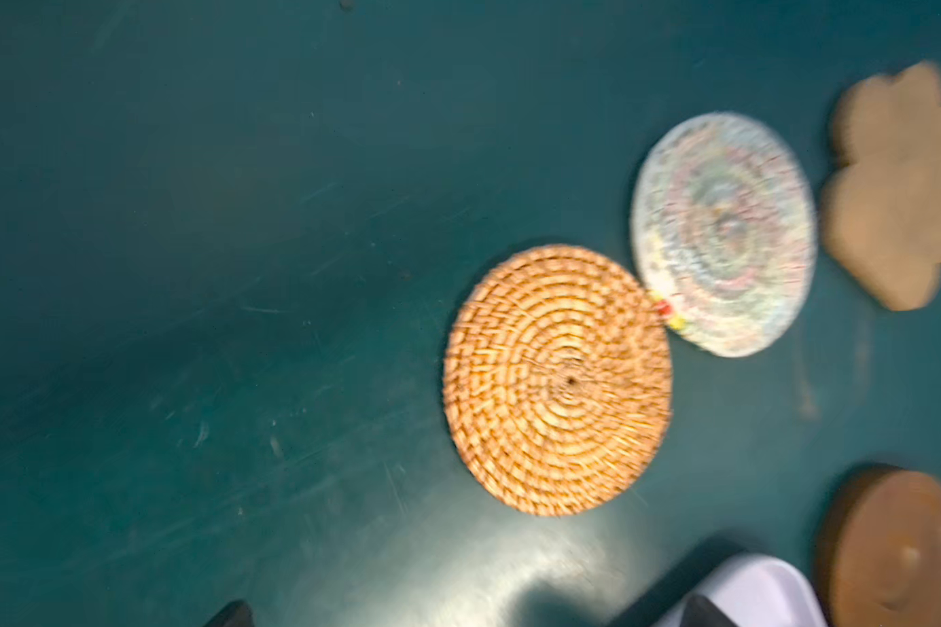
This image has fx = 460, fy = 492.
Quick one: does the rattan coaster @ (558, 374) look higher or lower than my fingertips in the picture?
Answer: Higher
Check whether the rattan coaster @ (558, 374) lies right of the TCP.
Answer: Yes
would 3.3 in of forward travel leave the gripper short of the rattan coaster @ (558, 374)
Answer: Yes
